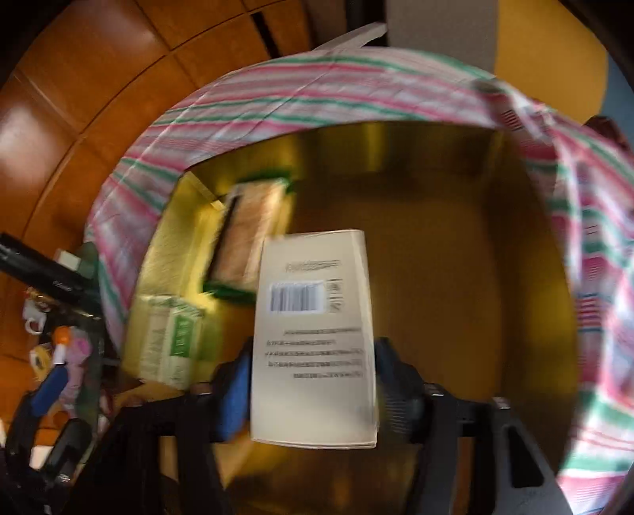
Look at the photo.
Not the pixel distance, the real one: how far is the surface at 448,323 from the surface at 122,186 (inches)? Tell me briefly.
Roughly 22.7 inches in a straight line.
What's the depth to the surface at 116,320 (inches)? Tell me briefly.
The surface at 116,320 sits about 8.6 inches away.
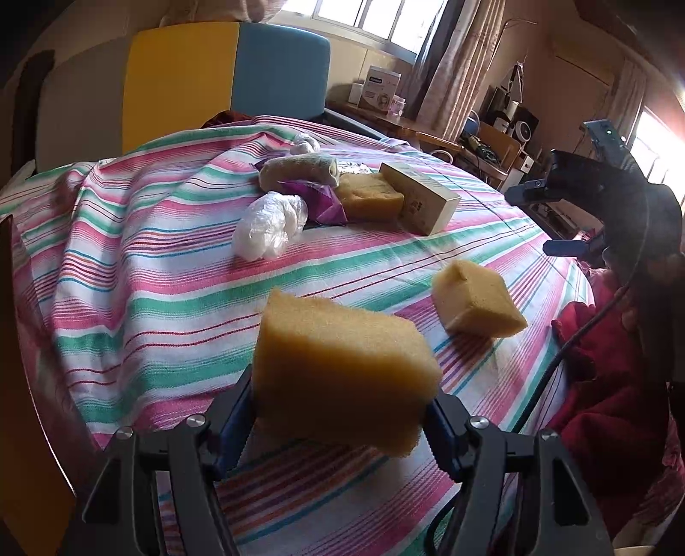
Not the pixel distance, the real one: how far is the surface at 427,162 from the surface at 210,339 (inches)? Tell me briefly.
Roughly 25.2 inches in a straight line.
What's the depth to the surface at 302,436 (inches)? Tell me briefly.
The surface at 302,436 sits about 3.7 inches away.
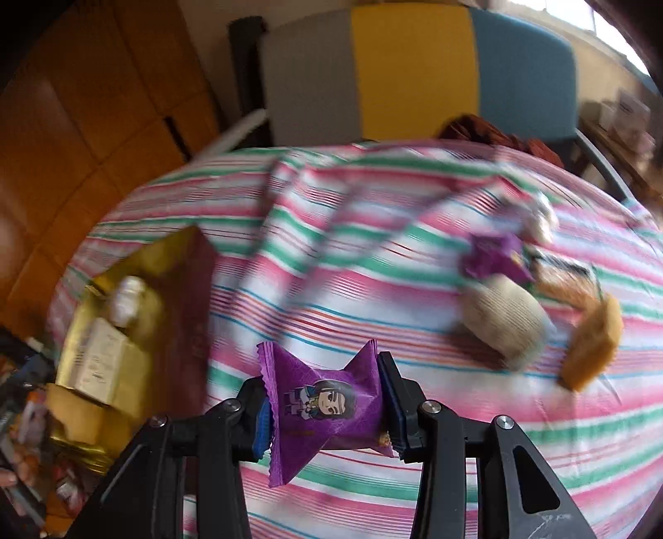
Not the pixel distance, the real one: how far is the surface at 148,295 from the surface at 269,193 (inches)? Tell me briefly.
Roughly 8.6 inches in a straight line.
What's the depth to the surface at 175,96 (inches)? Tell me briefly.
The surface at 175,96 sits about 30.6 inches away.
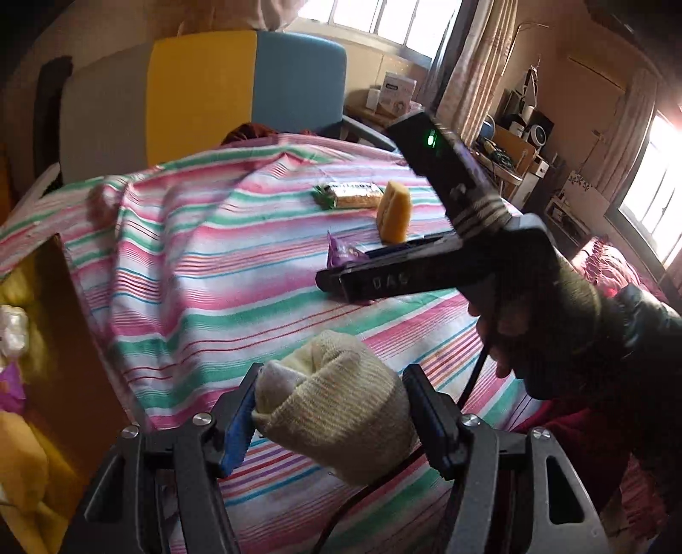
Not the pixel distance, the real one: how far is the surface at 501,380 from the surface at 215,131 (inches)? Tell me briefly.
Roughly 39.0 inches in a straight line.
What's the depth to the surface at 406,183 (inches)? Tell me briefly.
The surface at 406,183 sits about 19.3 inches away.
